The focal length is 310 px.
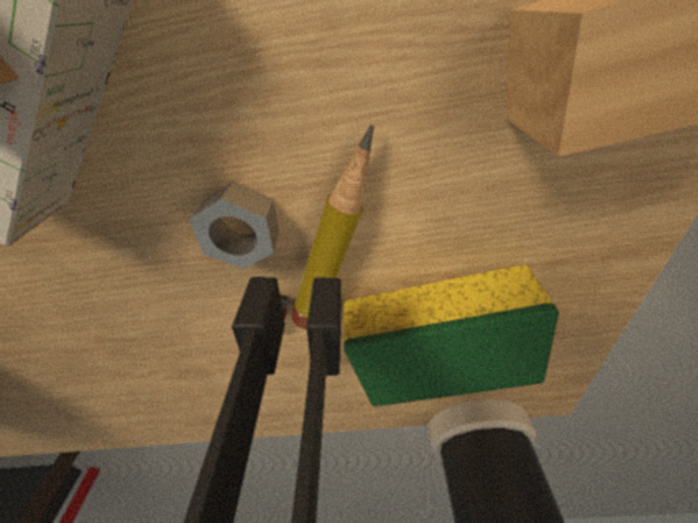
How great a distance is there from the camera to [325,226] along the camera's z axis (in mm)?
137

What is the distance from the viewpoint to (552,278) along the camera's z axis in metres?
0.177

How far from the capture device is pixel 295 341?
213 millimetres

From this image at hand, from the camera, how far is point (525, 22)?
9.4 centimetres

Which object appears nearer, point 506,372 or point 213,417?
point 506,372

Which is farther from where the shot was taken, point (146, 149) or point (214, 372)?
point (214, 372)

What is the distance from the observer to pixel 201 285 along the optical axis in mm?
179

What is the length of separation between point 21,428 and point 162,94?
0.371m

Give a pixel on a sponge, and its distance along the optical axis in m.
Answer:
(451, 337), 0.155 m

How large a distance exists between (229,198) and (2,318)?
19.1 cm

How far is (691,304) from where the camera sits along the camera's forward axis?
1.212 metres

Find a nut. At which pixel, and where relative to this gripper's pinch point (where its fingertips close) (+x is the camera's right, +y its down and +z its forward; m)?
(228,239), offset (-0.039, -0.026, 0.035)

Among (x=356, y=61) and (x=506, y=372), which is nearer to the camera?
(x=356, y=61)

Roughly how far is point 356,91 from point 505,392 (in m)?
0.256

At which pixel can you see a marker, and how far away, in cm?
(336, 228), 13.5 cm

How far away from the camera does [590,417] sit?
5.992 ft

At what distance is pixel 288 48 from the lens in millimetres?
108

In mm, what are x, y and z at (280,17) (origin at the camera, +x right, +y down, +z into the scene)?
(-22, -80, 102)

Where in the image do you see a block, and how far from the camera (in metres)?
(601, 71), 0.078 metres

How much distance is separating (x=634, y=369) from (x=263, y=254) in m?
2.026

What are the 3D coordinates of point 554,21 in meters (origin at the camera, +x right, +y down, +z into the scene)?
(0.053, -0.062, 0.081)
